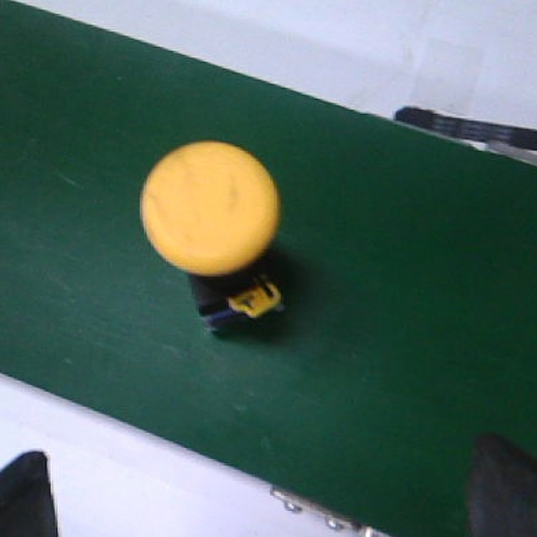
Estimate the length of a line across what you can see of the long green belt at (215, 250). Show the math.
True size ≈ 14.5 cm
Endpoints: (158, 433), (268, 84)
Size in pixels = √((268 - 158)² + (433 - 84)²) = 366 px
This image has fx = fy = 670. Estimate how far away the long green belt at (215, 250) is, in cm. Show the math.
Distance = focal length · true size / size in pixels = 670 · 14.5 / 366 = 26.5 cm
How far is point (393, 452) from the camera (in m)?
0.236
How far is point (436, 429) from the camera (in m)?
0.237
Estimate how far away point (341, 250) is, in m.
0.256
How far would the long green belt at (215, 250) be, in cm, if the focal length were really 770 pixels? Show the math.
Distance = focal length · true size / size in pixels = 770 · 14.5 / 366 = 30.5 cm
